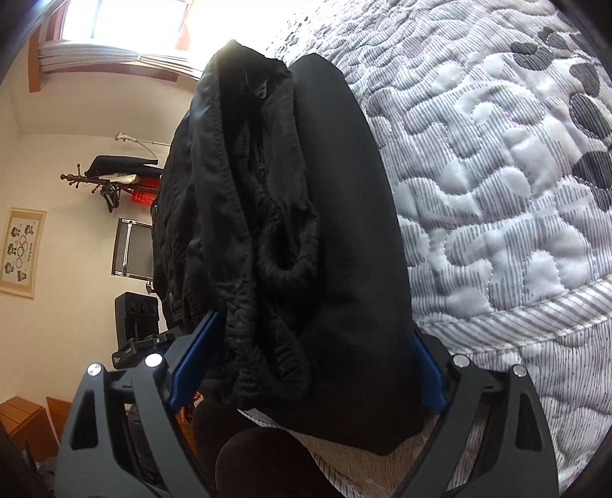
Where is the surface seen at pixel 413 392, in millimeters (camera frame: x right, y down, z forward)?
(42, 56, 74)

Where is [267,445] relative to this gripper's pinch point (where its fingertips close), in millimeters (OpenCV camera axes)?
(-41, 152, 39)

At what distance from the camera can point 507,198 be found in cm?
6.3

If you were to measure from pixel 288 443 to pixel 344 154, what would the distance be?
238 mm

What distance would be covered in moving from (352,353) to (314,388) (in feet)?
0.081

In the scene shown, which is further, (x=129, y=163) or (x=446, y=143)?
(x=129, y=163)

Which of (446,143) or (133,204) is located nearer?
(446,143)

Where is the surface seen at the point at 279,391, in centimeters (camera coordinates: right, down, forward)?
(-1.2, 5.8, 8.5)

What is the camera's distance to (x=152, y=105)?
1.605 meters

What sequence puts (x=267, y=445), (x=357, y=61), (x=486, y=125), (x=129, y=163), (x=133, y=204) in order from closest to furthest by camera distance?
(x=486, y=125) → (x=357, y=61) → (x=267, y=445) → (x=129, y=163) → (x=133, y=204)

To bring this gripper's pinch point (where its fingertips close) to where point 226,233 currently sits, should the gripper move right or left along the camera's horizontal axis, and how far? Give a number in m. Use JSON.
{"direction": "left", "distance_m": 0.034}

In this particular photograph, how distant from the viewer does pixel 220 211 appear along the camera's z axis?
0.288 feet

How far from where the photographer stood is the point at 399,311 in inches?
3.07

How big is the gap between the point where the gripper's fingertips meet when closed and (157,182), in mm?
2252

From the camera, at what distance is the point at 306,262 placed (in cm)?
8.3

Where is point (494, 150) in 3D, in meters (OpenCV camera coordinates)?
(0.072, -0.039, 0.063)

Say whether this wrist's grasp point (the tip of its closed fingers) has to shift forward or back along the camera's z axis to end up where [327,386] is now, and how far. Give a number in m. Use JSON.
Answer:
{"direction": "back", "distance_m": 0.045}

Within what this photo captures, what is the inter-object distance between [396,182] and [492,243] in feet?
0.176

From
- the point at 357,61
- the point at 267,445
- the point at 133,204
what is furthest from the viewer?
the point at 133,204

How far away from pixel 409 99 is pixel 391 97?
1.2 centimetres

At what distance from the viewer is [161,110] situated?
1701mm

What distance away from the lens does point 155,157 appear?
2.014 m

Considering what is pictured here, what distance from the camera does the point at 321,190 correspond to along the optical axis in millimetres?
87

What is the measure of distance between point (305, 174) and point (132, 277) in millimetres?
1784

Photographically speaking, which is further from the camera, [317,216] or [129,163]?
[129,163]

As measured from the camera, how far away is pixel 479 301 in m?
0.073

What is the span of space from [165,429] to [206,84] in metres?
0.133
